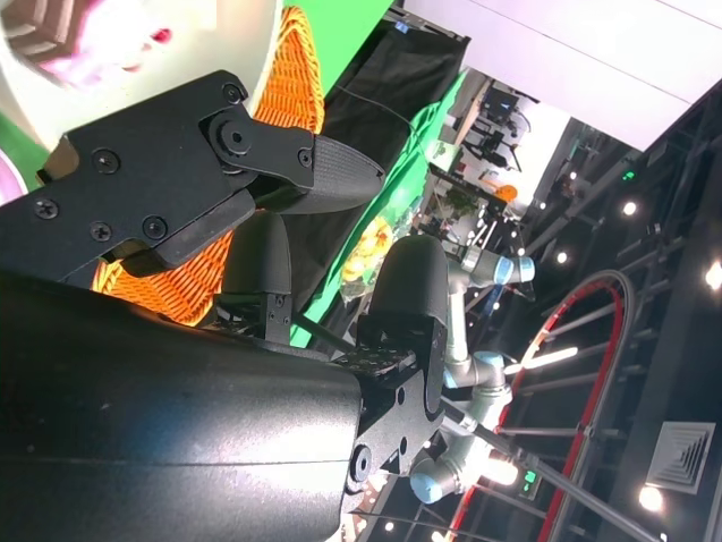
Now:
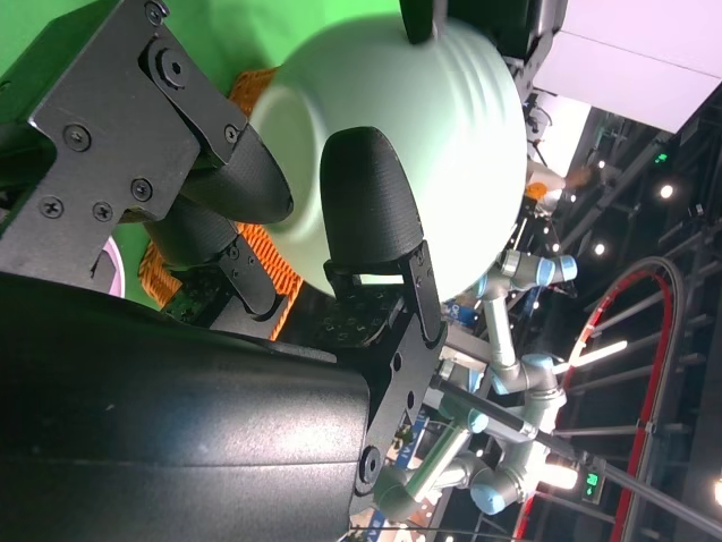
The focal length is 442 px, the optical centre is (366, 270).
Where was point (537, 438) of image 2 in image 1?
[477, 432]
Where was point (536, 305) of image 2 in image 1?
[497, 306]
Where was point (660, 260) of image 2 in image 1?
[616, 273]
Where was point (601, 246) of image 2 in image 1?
[563, 255]
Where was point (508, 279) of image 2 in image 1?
[467, 275]
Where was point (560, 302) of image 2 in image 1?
[520, 305]
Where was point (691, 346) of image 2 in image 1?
[635, 357]
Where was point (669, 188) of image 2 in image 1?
[632, 206]
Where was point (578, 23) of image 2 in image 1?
[565, 31]
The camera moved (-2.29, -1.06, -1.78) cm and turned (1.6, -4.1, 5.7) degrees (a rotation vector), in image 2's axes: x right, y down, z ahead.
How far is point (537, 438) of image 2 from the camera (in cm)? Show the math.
Same point in image 1: (477, 432)
Lens distortion: small
Corrected for the turn = (477, 432) rotated by (-1.6, 4.1, -5.7) degrees = (529, 436)
Shift in x = 529 - 537 = -8 px, too small to triangulate
Depth by eye: about 88.2 cm
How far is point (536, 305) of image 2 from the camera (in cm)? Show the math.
Same point in image 1: (497, 306)
Lens distortion: small
Corrected for the turn = (497, 306) rotated by (-1.6, 4.1, -5.7) degrees = (536, 304)
Shift in y = 304 - 305 = -1 px, too small to triangulate
Depth by eye: about 614.9 cm
